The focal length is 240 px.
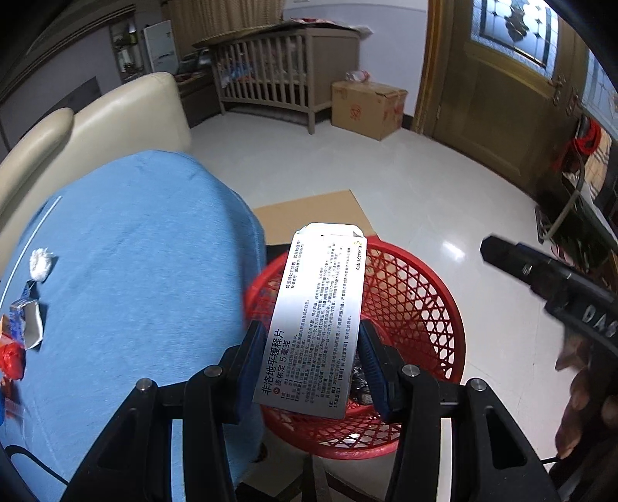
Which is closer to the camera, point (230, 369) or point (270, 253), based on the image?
point (230, 369)

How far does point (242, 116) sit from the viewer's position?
6.248ft

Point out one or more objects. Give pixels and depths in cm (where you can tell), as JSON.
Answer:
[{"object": "white tissue wad", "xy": [41, 263]}, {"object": "blue cloth", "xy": [135, 251], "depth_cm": 21.5}, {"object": "red scrap", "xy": [12, 359]}, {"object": "red mesh basket", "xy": [425, 309]}, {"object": "torn wrapper", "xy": [27, 321]}, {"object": "white medicine box", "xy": [317, 309], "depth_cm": 10.3}]

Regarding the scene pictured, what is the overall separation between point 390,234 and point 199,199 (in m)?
0.884

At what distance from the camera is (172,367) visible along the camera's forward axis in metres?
0.148

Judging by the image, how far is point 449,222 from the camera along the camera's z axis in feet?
3.365

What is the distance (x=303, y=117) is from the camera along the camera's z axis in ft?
5.403

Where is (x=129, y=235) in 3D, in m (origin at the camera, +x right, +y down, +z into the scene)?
(-0.219, -0.034, 0.231)

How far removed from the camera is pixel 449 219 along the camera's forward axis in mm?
1039

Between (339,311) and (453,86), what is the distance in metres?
1.976

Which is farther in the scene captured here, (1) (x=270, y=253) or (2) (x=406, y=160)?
(2) (x=406, y=160)

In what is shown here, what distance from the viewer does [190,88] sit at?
1614 mm

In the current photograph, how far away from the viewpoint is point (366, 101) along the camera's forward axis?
130.7cm

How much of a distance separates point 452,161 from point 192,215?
1.769 meters

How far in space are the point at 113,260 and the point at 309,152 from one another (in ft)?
4.607

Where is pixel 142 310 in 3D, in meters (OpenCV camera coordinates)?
(-0.151, 0.043, 0.176)

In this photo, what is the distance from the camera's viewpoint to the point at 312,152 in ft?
4.612

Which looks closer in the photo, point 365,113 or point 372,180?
point 372,180
